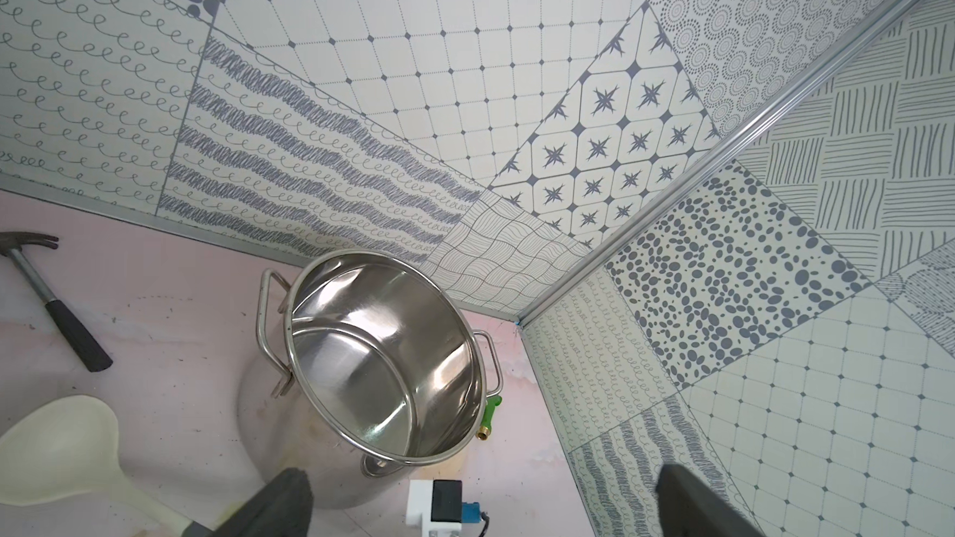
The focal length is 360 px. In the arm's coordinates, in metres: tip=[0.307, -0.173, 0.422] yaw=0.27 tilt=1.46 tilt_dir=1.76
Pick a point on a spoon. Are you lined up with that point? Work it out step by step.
Spoon: pixel (51, 459)
Going straight down, the gripper lands: below the image
Error right in the image ≈ -0.160 m
Error up in the image ≈ 0.111 m
Image right, in the arm's axes = (cos(yaw), sin(yaw)) = (cos(0.27), sin(0.27)) = (0.964, 0.267)
Image up, in the arm's axes = (-sin(yaw), cos(yaw)) = (-0.267, 0.964)
Move = error right · image right + error up · image up = -0.160 · (0.964, 0.267) + 0.111 · (-0.267, 0.964) = (-0.184, 0.064) m
New position = tip + move = (0.307, -0.173) + (-0.184, 0.064) = (0.123, -0.109) m
Distance to move = √((-0.184)² + 0.064²) = 0.195 m
Lined up (within 0.02 m)? 0.195 ≥ 0.02, so no
